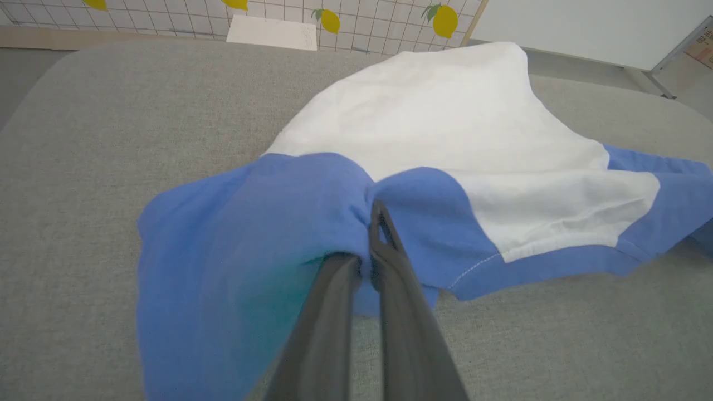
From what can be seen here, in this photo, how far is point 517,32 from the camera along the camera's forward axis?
1.06 metres

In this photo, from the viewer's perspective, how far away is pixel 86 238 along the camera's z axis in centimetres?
18.2

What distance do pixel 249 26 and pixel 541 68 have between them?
1160mm

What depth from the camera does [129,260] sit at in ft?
0.58

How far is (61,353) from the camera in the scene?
14.9 centimetres

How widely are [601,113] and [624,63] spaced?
1.36 metres

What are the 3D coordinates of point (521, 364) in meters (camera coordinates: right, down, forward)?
(0.118, 0.124, 0.189)

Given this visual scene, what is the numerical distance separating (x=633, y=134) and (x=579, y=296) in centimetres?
30.2

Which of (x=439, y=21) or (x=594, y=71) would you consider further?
(x=594, y=71)

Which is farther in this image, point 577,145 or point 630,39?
point 630,39

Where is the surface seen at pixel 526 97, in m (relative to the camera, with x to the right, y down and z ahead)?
(0.213, -0.116, 0.336)

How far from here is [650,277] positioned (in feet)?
0.81

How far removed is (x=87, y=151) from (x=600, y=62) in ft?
5.86

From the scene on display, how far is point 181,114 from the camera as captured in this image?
246mm

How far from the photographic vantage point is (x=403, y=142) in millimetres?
259

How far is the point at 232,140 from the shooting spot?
0.784 feet

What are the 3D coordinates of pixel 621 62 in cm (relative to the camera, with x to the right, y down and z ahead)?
(126.1, -60.4, 122.9)

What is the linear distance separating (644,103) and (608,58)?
3.673 ft

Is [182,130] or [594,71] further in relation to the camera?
[594,71]

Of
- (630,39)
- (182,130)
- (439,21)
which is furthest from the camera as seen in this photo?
(630,39)

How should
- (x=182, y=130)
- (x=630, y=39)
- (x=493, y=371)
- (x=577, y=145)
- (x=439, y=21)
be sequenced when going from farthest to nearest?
1. (x=630, y=39)
2. (x=439, y=21)
3. (x=577, y=145)
4. (x=182, y=130)
5. (x=493, y=371)

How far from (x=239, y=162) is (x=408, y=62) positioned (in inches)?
8.87

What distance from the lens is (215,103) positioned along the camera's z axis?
25.8cm
